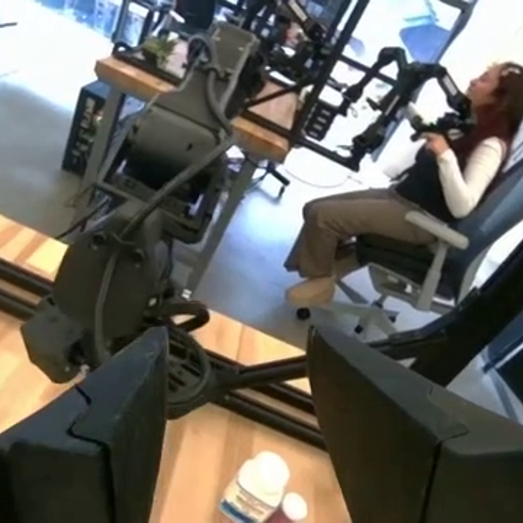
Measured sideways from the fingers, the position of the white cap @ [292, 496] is 9.1 centimetres right.
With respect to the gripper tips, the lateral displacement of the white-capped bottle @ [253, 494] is 4.9 centimetres right.
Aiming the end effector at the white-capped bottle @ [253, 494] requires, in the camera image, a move down.
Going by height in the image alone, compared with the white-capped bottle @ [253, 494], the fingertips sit higher.
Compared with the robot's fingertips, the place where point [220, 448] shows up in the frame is lower.
